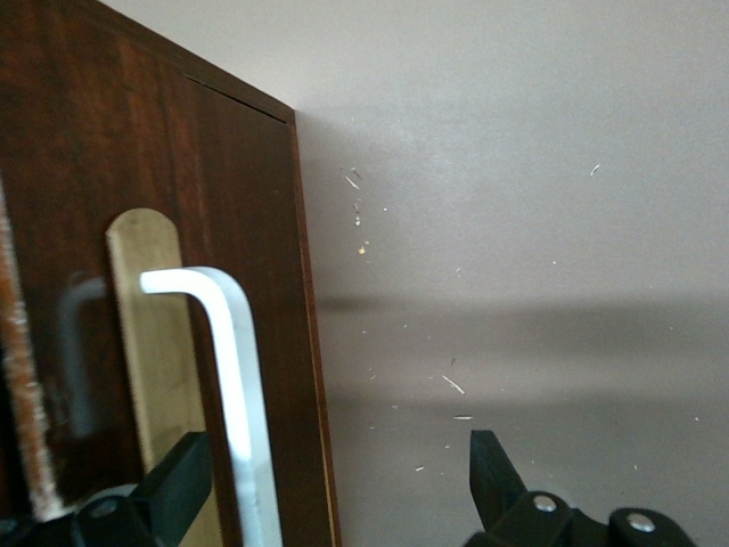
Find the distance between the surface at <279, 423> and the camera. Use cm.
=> 24 centimetres or so.
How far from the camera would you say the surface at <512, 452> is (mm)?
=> I'd say 273 millimetres.
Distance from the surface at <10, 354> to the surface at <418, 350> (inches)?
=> Close to 8 inches.
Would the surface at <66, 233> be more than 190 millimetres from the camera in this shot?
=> No
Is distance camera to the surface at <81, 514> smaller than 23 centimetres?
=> Yes
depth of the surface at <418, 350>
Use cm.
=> Around 28 centimetres.
